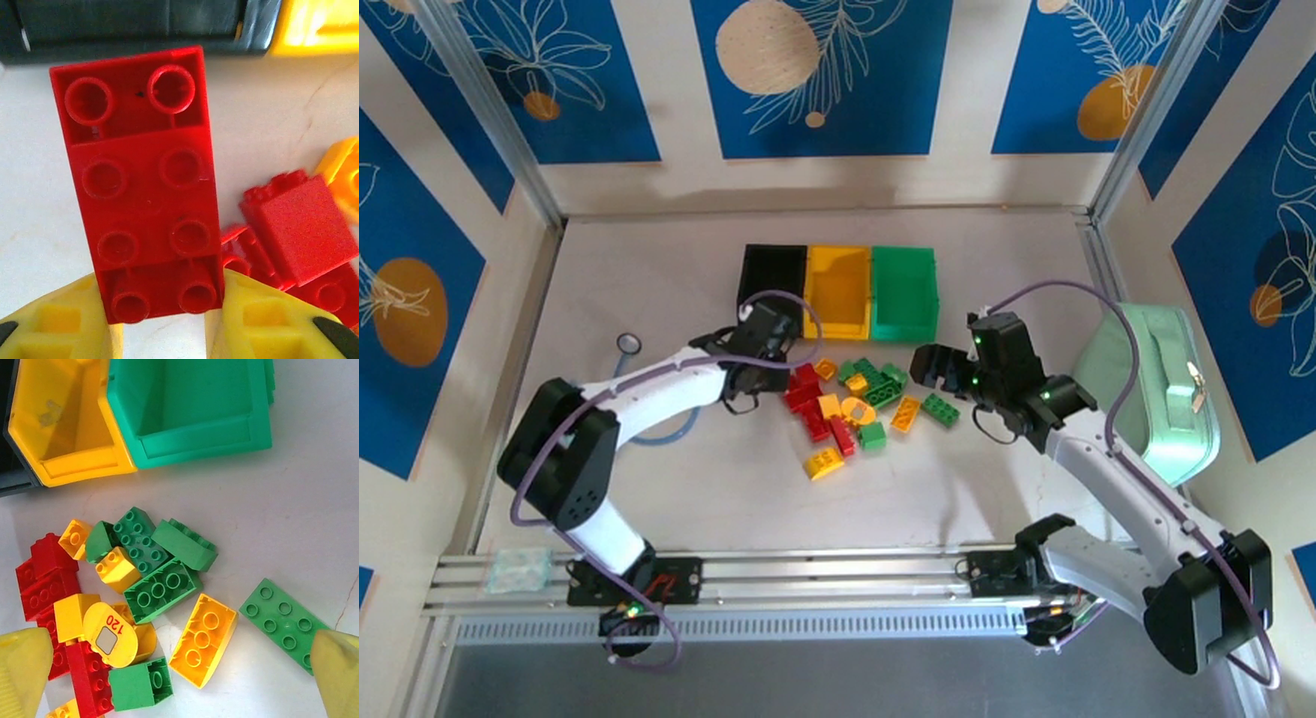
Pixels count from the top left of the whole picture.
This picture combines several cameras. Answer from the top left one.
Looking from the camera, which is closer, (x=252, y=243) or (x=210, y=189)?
(x=210, y=189)

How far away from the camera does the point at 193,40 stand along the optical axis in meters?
0.12

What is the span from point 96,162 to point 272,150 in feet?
0.39

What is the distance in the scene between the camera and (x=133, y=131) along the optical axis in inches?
2.56

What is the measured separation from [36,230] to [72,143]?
0.10 meters

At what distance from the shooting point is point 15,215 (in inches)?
5.72

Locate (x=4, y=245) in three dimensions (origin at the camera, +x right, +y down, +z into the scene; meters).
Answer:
(-0.090, 0.034, 0.144)

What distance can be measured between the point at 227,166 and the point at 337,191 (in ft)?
0.17

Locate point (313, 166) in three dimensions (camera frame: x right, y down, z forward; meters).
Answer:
(0.071, -0.007, 0.162)

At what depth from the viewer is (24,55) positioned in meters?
0.12

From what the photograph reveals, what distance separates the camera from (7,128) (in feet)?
0.48

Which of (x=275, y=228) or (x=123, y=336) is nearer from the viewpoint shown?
(x=123, y=336)

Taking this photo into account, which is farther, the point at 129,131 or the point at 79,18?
the point at 79,18

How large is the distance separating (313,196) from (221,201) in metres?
0.04

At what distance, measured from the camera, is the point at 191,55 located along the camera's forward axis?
0.06 m

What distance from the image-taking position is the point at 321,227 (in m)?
0.13

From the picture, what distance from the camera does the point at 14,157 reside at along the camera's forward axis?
0.15m

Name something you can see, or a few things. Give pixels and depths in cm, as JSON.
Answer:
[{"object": "black bin", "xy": [129, 30], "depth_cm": 12.1}, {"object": "red brick", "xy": [140, 179], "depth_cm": 6.5}]
